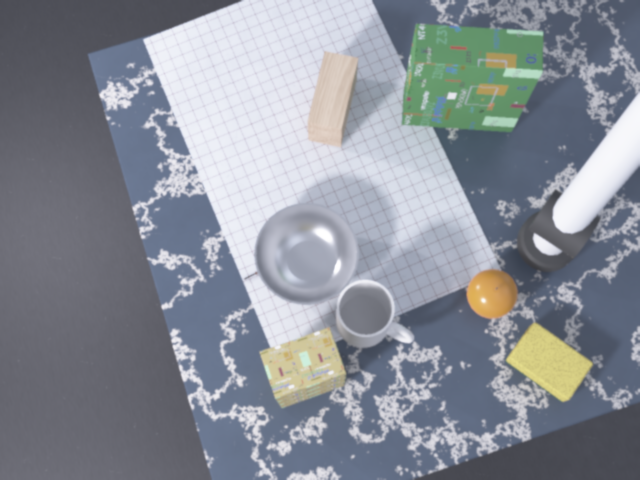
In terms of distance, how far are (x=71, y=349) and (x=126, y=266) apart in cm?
20.5

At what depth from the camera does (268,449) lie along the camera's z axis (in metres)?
1.336

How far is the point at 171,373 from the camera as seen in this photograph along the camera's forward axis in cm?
201.2

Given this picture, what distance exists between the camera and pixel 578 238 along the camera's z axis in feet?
4.129

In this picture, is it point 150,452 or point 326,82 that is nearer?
point 326,82

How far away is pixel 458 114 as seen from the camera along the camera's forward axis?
4.556 ft

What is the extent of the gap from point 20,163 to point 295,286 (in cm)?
99.2

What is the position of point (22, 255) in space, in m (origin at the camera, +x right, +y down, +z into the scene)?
(-0.630, 0.033, 2.075)

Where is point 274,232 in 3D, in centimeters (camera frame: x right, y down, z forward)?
(-6.4, -1.1, 138.3)

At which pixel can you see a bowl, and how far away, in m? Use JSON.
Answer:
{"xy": [306, 253], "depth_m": 1.396}

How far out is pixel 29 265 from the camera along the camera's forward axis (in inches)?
81.49

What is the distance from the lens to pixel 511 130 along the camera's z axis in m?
1.434

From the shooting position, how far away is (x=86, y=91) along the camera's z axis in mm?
2163

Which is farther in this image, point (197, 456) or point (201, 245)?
point (197, 456)

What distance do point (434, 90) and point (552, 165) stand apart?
0.238m

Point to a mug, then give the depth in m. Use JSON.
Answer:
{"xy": [368, 315], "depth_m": 1.374}

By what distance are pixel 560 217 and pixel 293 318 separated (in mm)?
393

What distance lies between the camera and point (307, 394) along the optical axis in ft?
4.227

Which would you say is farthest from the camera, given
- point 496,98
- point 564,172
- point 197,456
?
point 197,456
